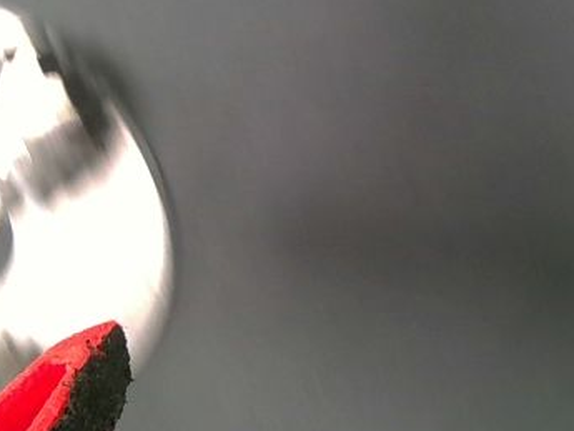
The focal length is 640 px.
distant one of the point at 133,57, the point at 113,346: The point at 133,57
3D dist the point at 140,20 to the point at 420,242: 100 mm
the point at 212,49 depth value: 170 mm
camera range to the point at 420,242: 191 mm
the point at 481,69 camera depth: 170 mm
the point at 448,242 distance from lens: 191 mm
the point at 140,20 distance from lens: 167 mm
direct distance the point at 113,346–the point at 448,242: 120 mm
